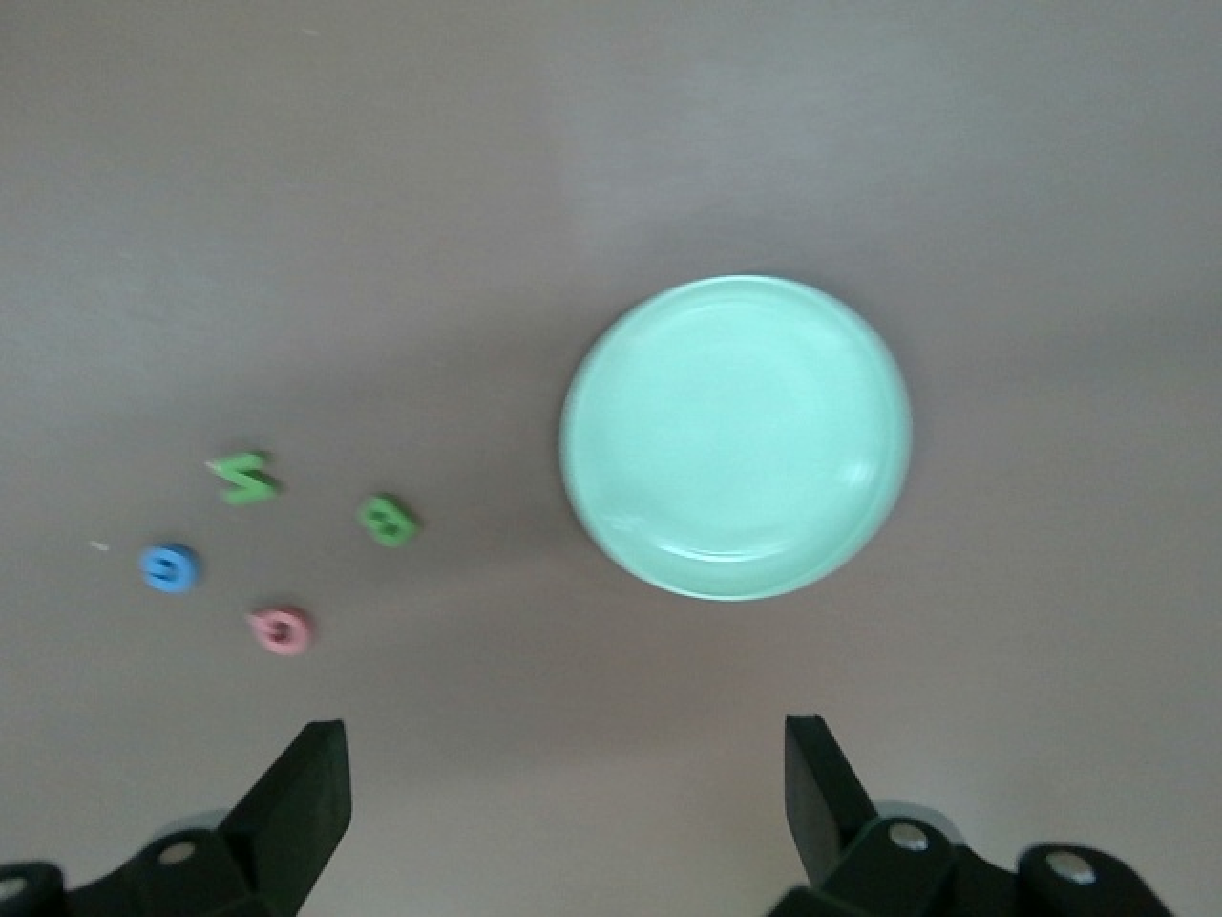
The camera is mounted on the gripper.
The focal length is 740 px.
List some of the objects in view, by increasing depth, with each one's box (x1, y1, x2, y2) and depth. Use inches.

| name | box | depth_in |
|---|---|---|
| mint green plate | [559, 277, 911, 600] | 17.9 |
| green letter | [208, 453, 279, 506] | 18.2 |
| green letter | [359, 495, 418, 548] | 18.6 |

